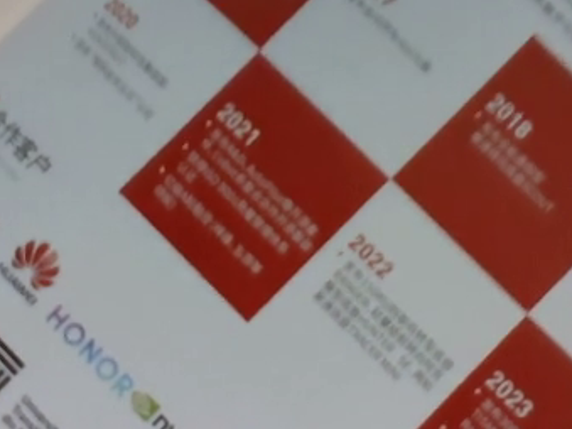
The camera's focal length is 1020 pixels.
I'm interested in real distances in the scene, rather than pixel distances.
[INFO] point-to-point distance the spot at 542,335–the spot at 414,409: 4 cm
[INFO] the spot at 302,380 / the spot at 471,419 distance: 4 cm
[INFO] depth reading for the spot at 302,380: 25 cm
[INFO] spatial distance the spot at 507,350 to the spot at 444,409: 2 cm
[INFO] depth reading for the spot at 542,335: 25 cm
